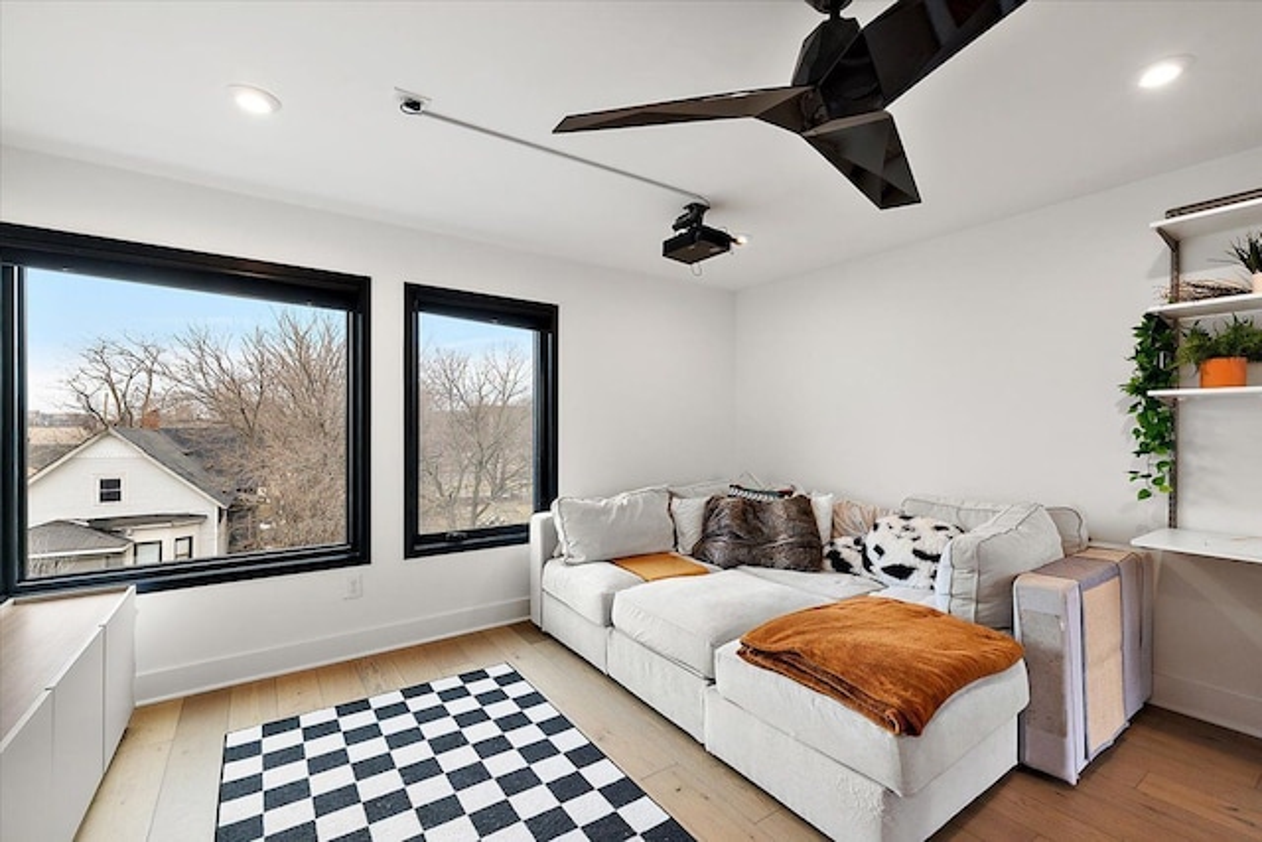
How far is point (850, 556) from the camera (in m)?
3.252
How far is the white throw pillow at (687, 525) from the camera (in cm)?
369.7
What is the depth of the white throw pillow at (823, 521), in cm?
350.2
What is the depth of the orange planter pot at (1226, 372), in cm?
226.8
